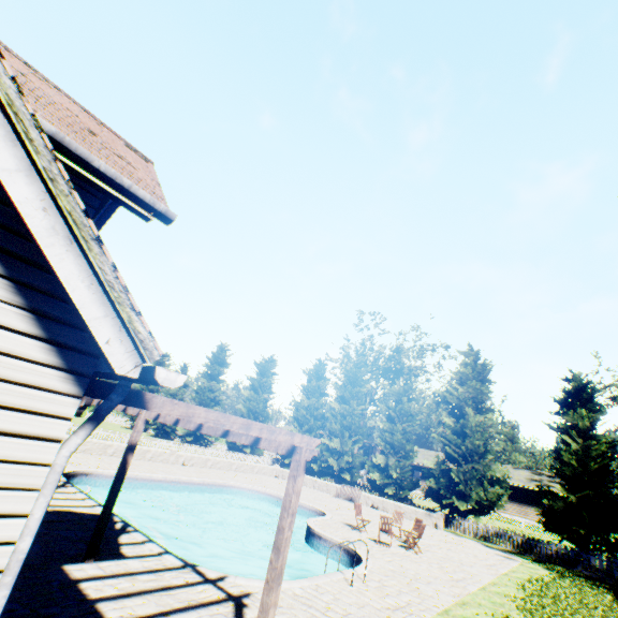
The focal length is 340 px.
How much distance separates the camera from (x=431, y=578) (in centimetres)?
1084

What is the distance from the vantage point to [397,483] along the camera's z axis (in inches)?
1078

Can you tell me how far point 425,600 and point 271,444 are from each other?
757 cm

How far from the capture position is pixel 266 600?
4.26m

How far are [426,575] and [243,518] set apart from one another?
13.7 meters

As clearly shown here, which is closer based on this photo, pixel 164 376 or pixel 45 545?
pixel 164 376

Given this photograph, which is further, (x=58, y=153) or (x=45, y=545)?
(x=45, y=545)

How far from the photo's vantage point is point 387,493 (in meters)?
26.7

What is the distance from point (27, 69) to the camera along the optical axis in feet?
15.5

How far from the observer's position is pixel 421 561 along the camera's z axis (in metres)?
12.7

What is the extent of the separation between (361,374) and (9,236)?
1249 inches

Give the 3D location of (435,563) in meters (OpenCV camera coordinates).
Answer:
(4.85, 9.81, 12.82)

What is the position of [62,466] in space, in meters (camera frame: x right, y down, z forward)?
(-1.88, 1.21, 2.65)

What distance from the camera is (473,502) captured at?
2226 cm

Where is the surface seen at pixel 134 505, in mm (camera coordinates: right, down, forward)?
(-8660, 9858, 17080)

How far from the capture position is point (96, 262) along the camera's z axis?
8.03 ft

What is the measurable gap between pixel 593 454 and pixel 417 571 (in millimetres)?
17947

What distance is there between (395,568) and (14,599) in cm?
1033

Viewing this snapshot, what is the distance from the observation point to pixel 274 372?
133 ft

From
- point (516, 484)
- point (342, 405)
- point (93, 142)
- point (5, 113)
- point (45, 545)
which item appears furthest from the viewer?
point (516, 484)

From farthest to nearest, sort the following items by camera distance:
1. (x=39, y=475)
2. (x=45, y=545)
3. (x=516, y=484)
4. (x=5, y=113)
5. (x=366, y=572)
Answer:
(x=516, y=484) → (x=366, y=572) → (x=45, y=545) → (x=39, y=475) → (x=5, y=113)

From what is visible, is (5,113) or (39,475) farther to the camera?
(39,475)

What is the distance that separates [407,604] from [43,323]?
10.2m
